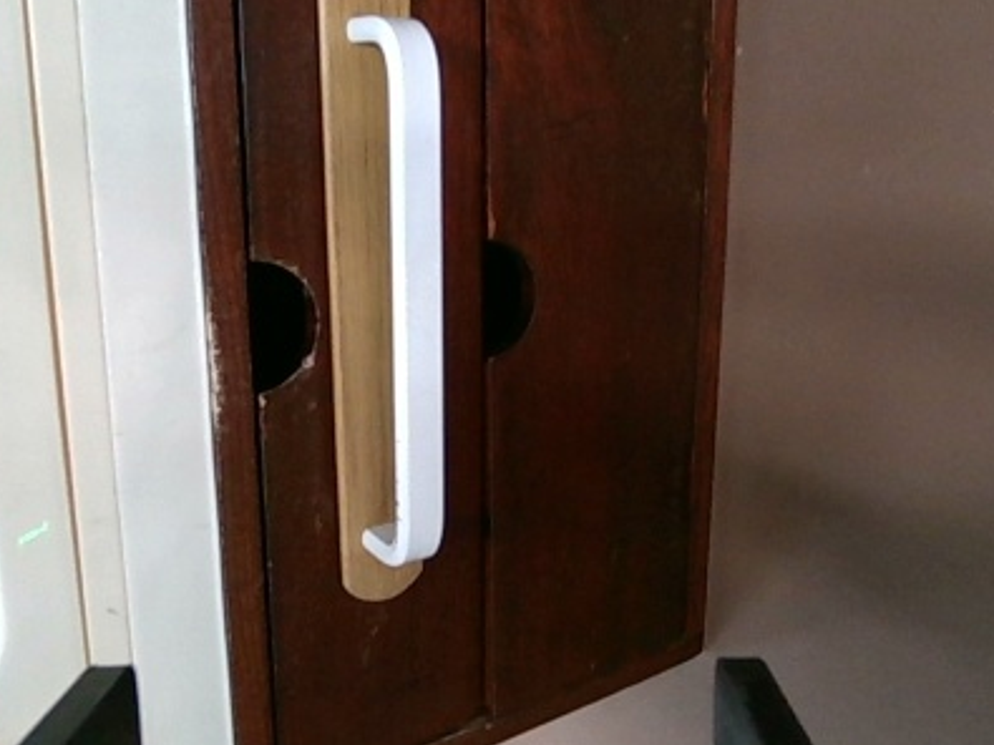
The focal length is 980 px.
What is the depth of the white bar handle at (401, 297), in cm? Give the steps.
Physical size ≈ 16.1 cm
Opposite edges: (393, 15), (409, 563)
Size in the image = √((409 − 393)² + (563 − 15)²) = 548 px
Distance = focal length × physical size / size in the image = 980 × 16.1 / 548 = 28.8 cm
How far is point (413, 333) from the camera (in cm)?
28.1
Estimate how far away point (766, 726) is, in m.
0.12
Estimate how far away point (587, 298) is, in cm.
35.4
